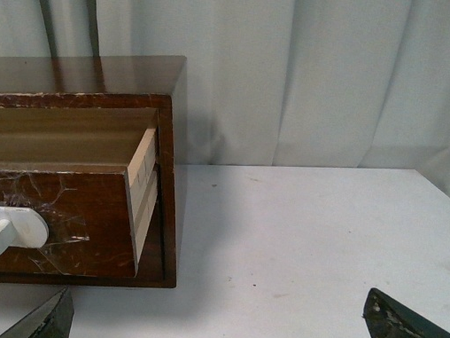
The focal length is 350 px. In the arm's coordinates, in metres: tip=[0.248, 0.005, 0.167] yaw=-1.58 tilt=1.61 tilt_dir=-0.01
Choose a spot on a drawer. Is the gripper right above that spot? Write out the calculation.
Drawer: pixel (87, 173)
Going straight down, the gripper lands: below the picture
Gap right in the picture ≈ -0.063 m
Gap up in the picture ≈ 0.110 m
Picture right, in the arm's axes = (cos(yaw), sin(yaw)) = (cos(-1.58), sin(-1.58)) = (-0.009, -1.000)
Picture up, in the arm's axes = (-sin(yaw), cos(yaw)) = (1.000, -0.009)
Move = gap right × picture right + gap up × picture up = -0.063 × (-0.009, -1.000) + 0.110 × (1.000, -0.009) = (0.111, 0.062) m
Target = tip + move = (0.248, 0.005) + (0.111, 0.062) = (0.359, 0.067) m
Distance to move = √(0.111² + 0.062²) = 0.127 m
Lined up (within 0.02 m)? 0.127 ≥ 0.02, so no
